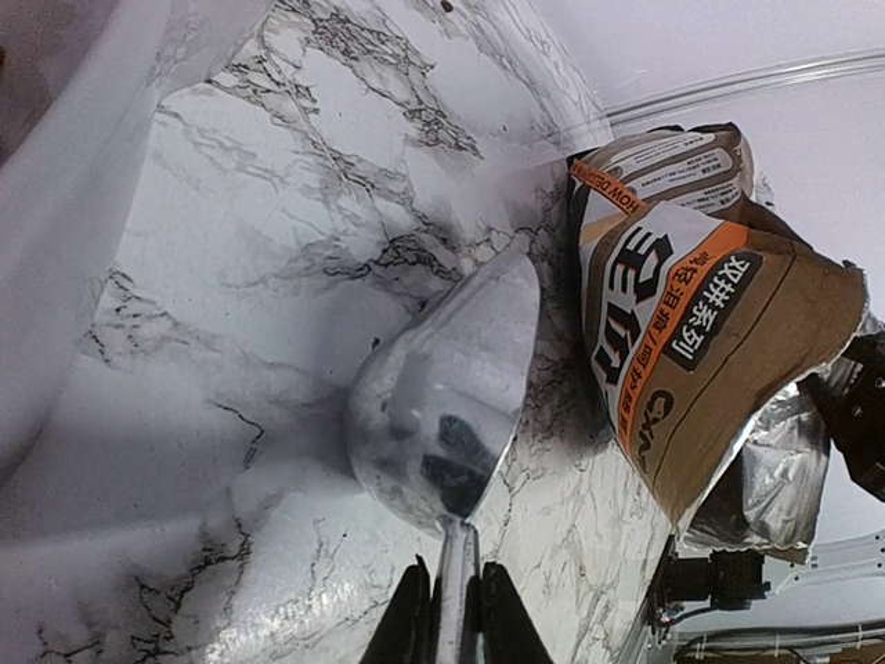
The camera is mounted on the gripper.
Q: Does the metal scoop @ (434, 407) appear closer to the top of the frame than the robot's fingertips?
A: Yes.
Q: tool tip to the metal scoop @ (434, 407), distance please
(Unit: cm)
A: Around 4.0 cm.
